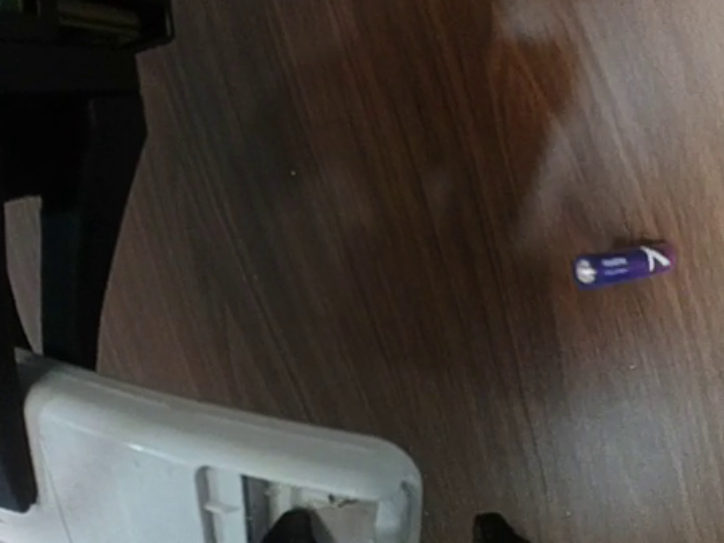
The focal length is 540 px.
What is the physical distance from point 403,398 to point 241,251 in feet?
0.359

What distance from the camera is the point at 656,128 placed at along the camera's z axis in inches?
6.29

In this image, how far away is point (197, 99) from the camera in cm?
26.5

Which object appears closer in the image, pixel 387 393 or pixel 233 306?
pixel 387 393

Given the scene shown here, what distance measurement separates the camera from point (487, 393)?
0.220 m

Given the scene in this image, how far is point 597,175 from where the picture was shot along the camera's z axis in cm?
17.5

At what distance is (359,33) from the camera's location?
20.8 cm

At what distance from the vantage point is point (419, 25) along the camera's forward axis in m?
0.194

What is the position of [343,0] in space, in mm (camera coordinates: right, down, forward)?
(-9, -113, 208)

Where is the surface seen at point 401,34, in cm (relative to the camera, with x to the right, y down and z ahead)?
(1.5, -9.3, 19.9)

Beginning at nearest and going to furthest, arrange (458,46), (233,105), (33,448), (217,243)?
(33,448) < (458,46) < (233,105) < (217,243)

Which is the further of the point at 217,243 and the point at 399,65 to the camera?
the point at 217,243

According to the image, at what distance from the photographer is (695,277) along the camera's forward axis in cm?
16.5

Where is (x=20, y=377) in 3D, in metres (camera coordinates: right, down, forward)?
(-0.063, 0.020, 0.086)

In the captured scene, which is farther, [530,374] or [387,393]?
[387,393]

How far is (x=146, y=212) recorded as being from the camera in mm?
311

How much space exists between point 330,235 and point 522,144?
9.5 cm

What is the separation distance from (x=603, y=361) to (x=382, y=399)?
105 mm

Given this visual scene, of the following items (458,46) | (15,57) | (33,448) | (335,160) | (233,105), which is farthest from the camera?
(233,105)

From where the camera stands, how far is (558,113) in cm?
17.7

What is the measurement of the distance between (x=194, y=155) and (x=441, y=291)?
0.496 ft

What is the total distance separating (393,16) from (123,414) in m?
0.178

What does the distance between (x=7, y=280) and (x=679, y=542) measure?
0.830 ft
